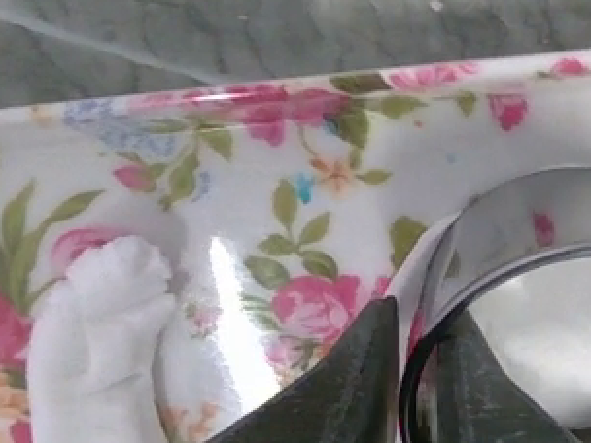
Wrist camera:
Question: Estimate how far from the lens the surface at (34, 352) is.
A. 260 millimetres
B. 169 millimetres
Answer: B. 169 millimetres

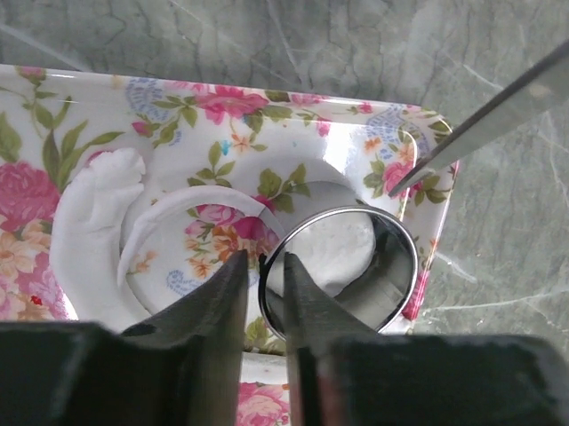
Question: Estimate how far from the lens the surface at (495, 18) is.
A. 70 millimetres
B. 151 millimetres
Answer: B. 151 millimetres

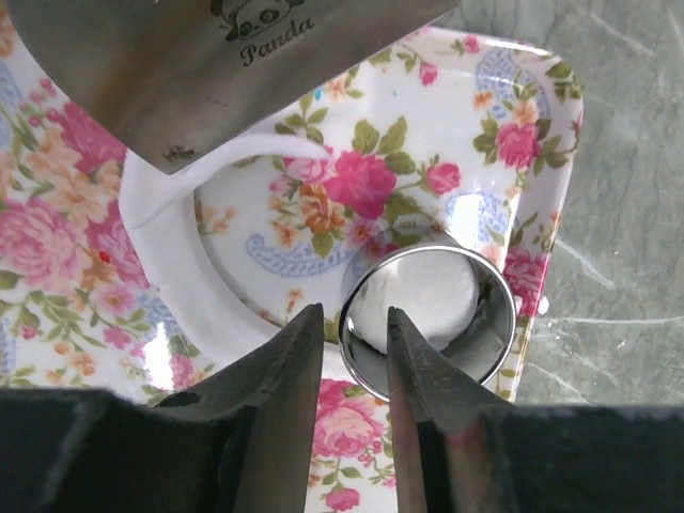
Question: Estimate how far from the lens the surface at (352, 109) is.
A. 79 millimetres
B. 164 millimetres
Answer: B. 164 millimetres

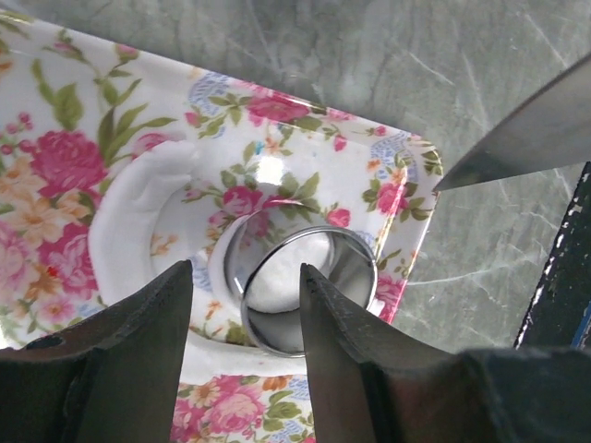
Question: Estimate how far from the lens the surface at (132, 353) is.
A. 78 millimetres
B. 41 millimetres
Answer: A. 78 millimetres

